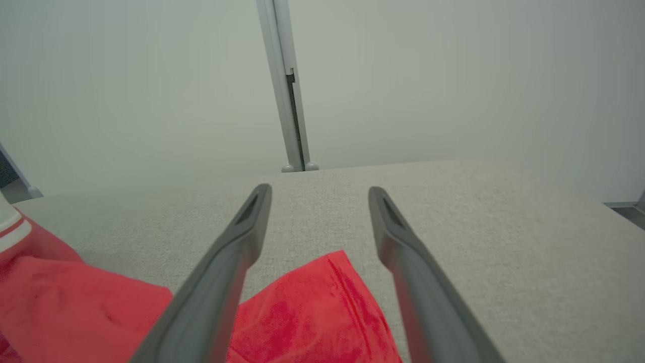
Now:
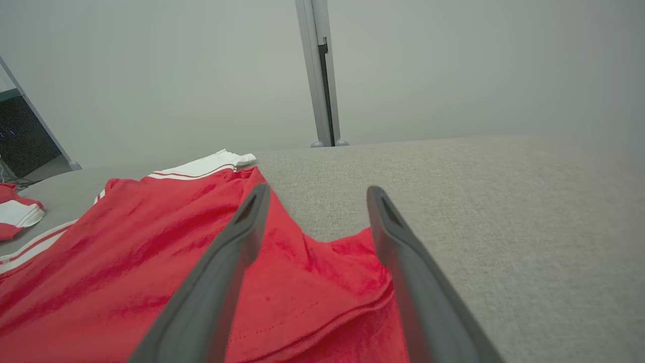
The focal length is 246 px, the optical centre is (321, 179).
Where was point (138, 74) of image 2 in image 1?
[104, 98]
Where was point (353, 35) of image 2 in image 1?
[318, 65]
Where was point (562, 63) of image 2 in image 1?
[506, 92]
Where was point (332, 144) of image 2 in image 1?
[303, 167]
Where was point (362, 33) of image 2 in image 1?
[326, 64]
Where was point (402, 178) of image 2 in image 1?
[357, 204]
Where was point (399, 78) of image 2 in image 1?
[362, 105]
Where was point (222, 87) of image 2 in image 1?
[191, 112]
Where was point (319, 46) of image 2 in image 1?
[287, 76]
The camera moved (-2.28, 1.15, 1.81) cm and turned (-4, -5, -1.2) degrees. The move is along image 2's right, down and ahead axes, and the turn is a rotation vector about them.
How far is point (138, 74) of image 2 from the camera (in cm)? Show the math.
In image 1: (104, 98)
Lens distortion: too large to triangulate
Estimated depth ≈ 66.1 cm
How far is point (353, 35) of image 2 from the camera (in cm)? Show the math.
In image 1: (318, 65)
Lens distortion: small
Corrected for the turn = (318, 65) rotated by (4, 5, 1.2) degrees = (342, 43)
Disparity in x = 342 - 353 = -11 px
Pixels from centre = 342 - 321 = 21 px
Depth = (focal length * move right - pixels from centre * move ahead) / disparity = (246 * (-2.28) - 21 * 1.81) / (-11) = (-560.88 - 38.01) / (-11) = -598.89 / (-11) = 54.4 cm
